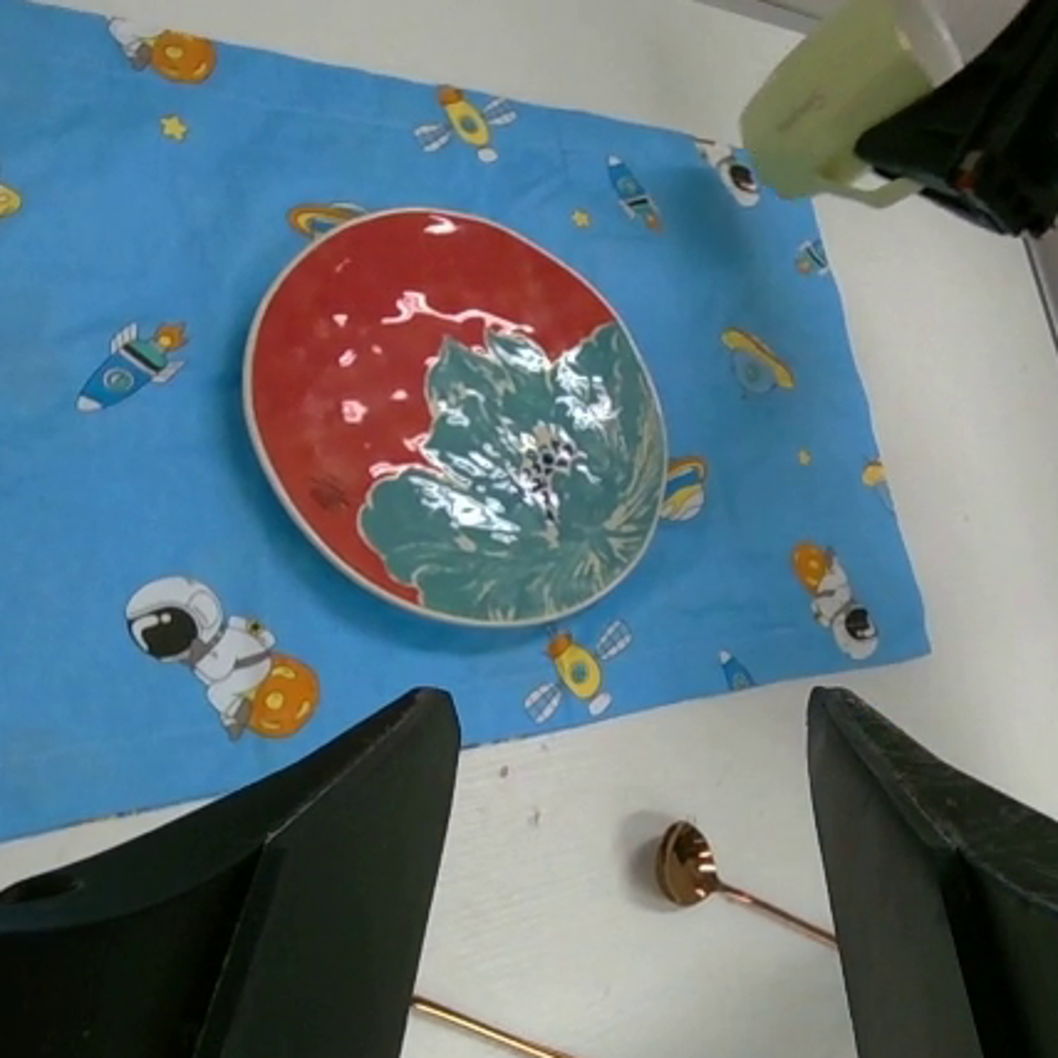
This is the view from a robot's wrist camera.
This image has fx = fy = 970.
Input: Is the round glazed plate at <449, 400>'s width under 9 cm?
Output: Nope
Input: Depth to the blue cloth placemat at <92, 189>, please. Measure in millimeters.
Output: 418 mm
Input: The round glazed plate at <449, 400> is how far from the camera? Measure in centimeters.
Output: 47.9 cm
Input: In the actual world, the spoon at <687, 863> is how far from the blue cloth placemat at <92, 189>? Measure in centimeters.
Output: 40.9 cm
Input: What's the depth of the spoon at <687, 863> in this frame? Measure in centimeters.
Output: 47.9 cm
